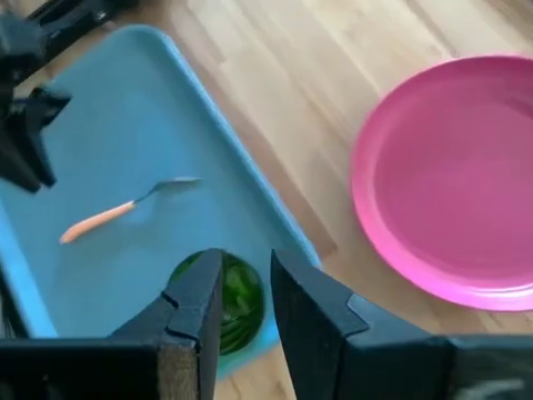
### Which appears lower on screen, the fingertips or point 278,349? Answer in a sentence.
Point 278,349 is lower in the photo.

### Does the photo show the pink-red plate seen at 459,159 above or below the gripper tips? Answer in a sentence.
In the photo, the pink-red plate seen at 459,159 is above the gripper tips.

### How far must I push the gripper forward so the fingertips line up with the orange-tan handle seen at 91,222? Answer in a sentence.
The gripper's remaining advance to be level with the orange-tan handle seen at 91,222 is 34.0 centimetres.

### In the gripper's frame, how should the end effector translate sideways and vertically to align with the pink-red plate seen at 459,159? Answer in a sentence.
To center the pink-red plate seen at 459,159 on the tool axis, the gripper moves 24.7 centimetres right and 3.6 centimetres down.

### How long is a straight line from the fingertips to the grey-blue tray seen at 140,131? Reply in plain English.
Straight-line range from the fingertips to the grey-blue tray seen at 140,131: 40.8 centimetres.

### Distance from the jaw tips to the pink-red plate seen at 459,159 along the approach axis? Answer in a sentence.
For the fingertips to be even with the pink-red plate seen at 459,159, the arm must advance 27.4 centimetres.

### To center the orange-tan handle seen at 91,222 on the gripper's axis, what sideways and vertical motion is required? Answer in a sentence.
The alignment correction needed for the orange-tan handle seen at 91,222 in the end effector's frame is 17.6 centimetres left and 13.9 centimetres down.

